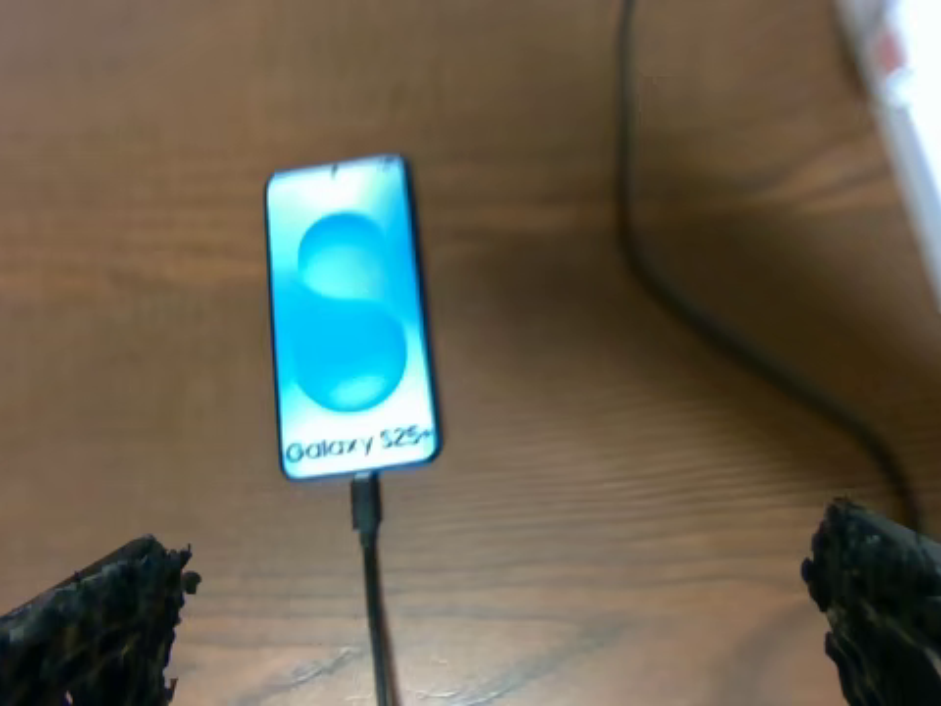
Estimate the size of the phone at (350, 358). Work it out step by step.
Physical size ~ 15.4 cm
Edges: (331, 164), (362, 471)
Apparent size = sqrt((362 - 331)**2 + (471 - 164)**2) = 309 px
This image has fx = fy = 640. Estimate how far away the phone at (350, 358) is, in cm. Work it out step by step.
Depth = focal length * physical size / apparent size = 640 * 15.4 / 309 = 31.9 cm
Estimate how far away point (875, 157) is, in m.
0.319
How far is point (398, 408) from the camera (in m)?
0.291
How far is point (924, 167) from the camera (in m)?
0.300
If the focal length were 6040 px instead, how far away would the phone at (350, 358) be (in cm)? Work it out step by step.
Depth = focal length * physical size / apparent size = 6040 * 15.4 / 309 = 301.0 cm
